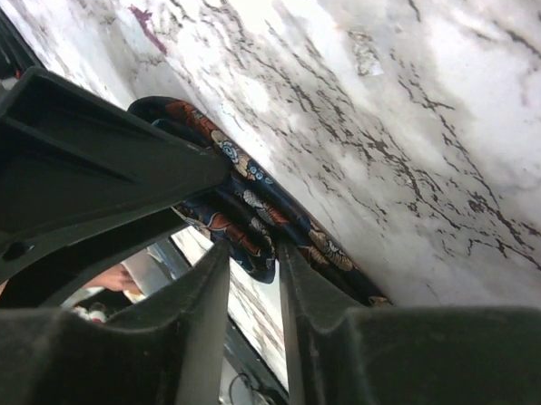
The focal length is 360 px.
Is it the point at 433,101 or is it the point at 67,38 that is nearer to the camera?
the point at 433,101

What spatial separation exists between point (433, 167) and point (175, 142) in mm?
101

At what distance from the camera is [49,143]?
0.411 ft

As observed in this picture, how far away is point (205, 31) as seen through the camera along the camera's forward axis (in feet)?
0.403

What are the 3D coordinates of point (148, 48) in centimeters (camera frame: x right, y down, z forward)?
(-5.6, -7.1, 16.3)

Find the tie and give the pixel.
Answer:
(250, 185)

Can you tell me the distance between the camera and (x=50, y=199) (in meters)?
0.124

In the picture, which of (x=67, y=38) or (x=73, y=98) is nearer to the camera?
(x=73, y=98)

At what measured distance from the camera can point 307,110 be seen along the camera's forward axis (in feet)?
0.346

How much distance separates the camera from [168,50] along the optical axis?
0.150m

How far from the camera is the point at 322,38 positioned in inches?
3.46

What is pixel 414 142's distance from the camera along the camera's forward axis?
8.4 cm

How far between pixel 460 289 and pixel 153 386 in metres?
0.081

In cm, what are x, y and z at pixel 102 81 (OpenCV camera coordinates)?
(-11.6, -8.3, 24.3)

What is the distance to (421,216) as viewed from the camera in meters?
0.094

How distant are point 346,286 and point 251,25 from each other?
95 millimetres

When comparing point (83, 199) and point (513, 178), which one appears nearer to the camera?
point (513, 178)

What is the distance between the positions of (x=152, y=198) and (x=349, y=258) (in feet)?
0.251
